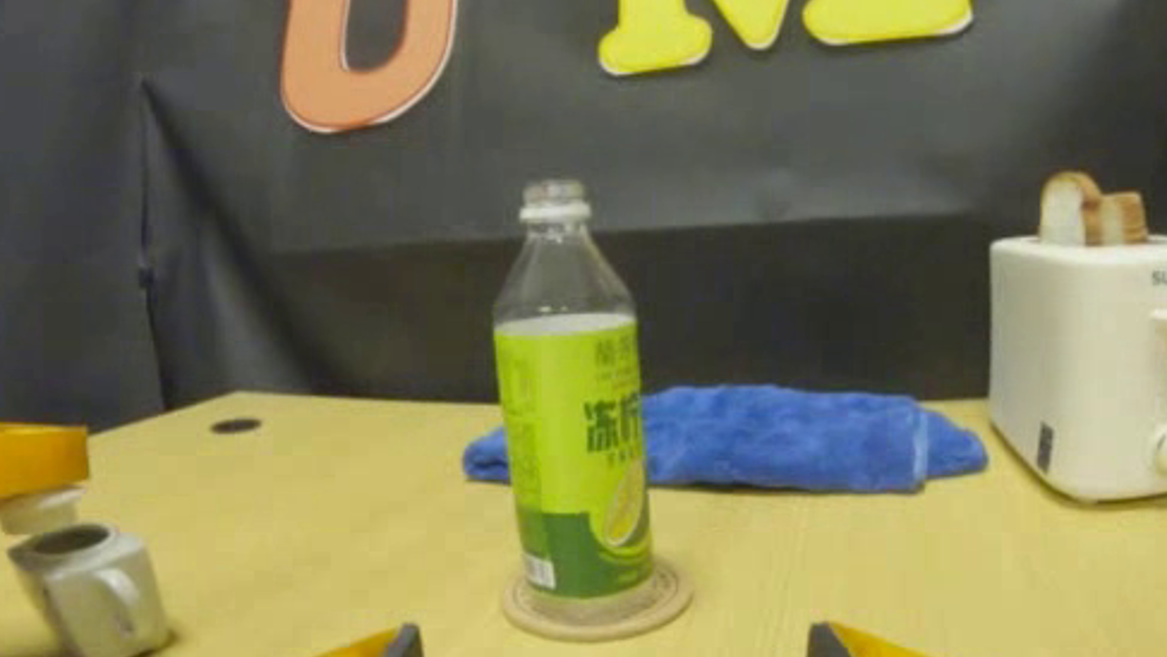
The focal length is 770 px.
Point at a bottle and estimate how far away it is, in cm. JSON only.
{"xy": [559, 315], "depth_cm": 30.4}
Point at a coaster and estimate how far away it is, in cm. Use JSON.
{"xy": [645, 615], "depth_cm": 32.4}
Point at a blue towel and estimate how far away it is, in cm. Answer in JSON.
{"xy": [729, 435], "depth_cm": 51.4}
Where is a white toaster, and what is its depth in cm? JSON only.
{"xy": [1113, 315], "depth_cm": 34.7}
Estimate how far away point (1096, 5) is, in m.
0.502
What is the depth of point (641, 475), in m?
0.324
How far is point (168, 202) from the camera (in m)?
0.959
